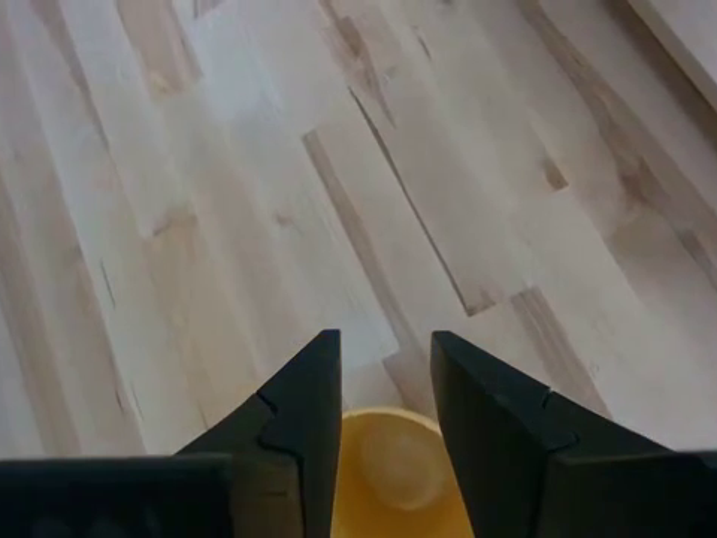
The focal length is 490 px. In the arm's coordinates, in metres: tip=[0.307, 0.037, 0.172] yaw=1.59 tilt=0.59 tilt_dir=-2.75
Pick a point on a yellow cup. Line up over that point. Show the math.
Yellow cup: at (399, 499)
Going straight down, the gripper lands at: (447, 358)
Offset right in the image ~ -0.030 m
Offset up in the image ~ -0.080 m
Image right, in the arm's axes = (cos(yaw), sin(yaw)) = (cos(1.59), sin(1.59)) = (-0.019, 1.000)
Image up, in the arm's axes = (-sin(yaw), cos(yaw)) = (-1.000, -0.019)
Move = offset right * image right + offset up * image up = -0.030 * (-0.019, 1.000) + (-0.080) * (-1.000, -0.019) = (0.081, -0.028) m
Target = tip + move = (0.307, 0.037) + (0.081, -0.028) = (0.388, 0.009) m
Length of the move = sqrt(0.081**2 + (-0.028)**2) = 0.086 m
Lined up to begin with (within 0.02 m)? 0.086 >= 0.02, so no
